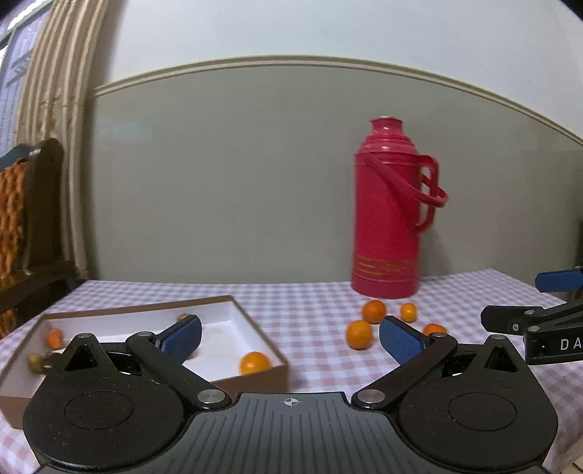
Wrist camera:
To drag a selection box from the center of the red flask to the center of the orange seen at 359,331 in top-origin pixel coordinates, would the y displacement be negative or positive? positive
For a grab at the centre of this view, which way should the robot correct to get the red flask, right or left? right
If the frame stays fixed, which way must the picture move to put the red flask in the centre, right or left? left
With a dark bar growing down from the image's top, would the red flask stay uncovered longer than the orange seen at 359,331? no
